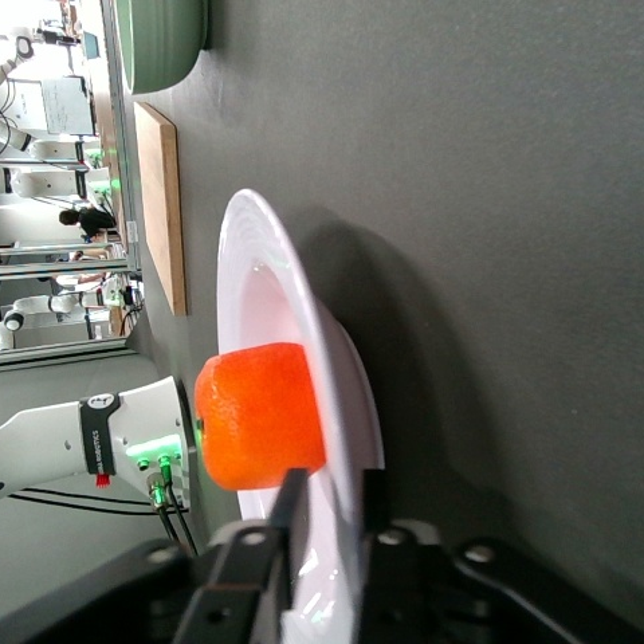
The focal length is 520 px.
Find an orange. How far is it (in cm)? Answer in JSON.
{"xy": [255, 405], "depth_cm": 19.9}
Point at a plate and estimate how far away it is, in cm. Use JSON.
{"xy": [267, 305], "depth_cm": 26.0}
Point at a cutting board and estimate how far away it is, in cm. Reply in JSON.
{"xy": [157, 133], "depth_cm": 59.4}
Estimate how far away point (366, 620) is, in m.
0.087
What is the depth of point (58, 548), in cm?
80.1
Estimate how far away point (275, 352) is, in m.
0.216
